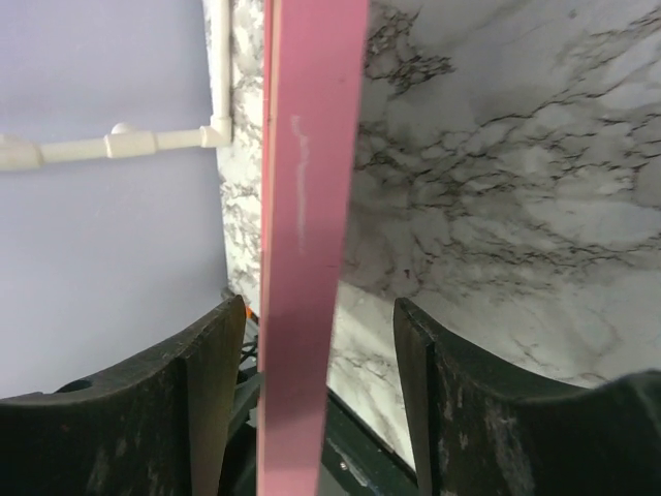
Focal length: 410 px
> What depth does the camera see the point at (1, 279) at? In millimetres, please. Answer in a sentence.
In camera coordinates, the point at (1, 279) has a depth of 661 mm.
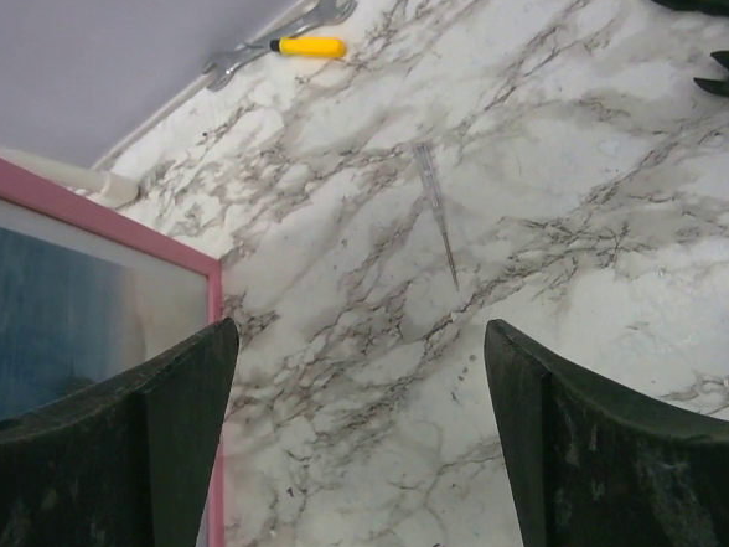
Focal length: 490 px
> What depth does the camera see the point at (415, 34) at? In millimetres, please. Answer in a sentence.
In camera coordinates, the point at (415, 34) has a depth of 466 mm.
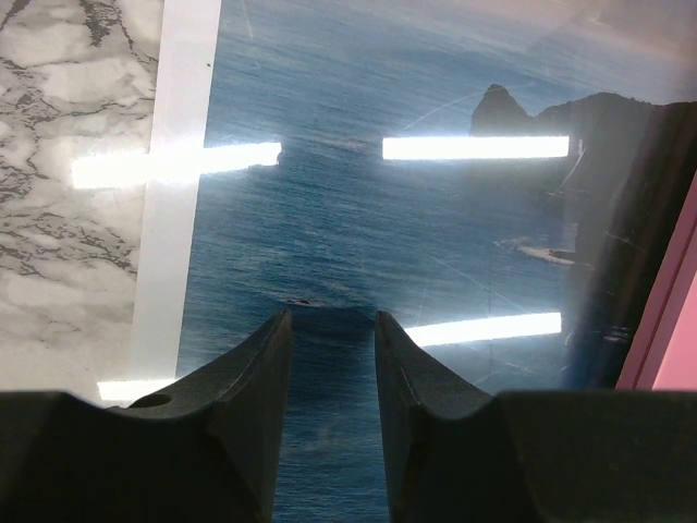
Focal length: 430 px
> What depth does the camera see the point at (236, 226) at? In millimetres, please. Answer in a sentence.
In camera coordinates, the point at (236, 226) has a depth of 147 mm.
